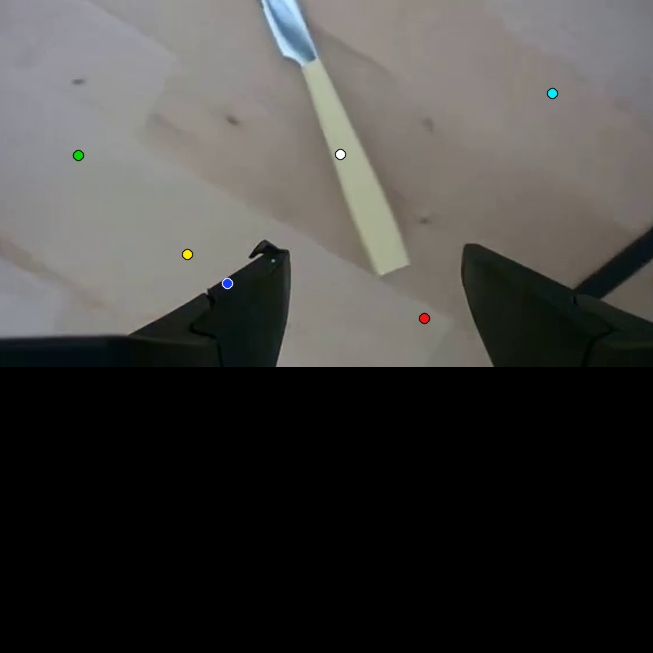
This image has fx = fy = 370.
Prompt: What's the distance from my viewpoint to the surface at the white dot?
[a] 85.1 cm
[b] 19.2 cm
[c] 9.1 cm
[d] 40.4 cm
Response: [b]

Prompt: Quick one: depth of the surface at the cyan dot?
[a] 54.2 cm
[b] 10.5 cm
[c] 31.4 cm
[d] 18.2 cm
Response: [d]

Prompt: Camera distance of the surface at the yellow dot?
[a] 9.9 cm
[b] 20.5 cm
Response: [b]

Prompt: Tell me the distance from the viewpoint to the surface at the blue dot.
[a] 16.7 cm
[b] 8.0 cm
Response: [b]

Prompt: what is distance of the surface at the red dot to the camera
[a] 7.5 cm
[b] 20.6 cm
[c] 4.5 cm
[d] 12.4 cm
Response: [b]

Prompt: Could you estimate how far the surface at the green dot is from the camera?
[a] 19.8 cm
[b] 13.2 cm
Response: [a]

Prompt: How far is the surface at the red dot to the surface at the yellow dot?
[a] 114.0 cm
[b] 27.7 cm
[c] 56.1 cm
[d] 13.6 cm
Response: [d]

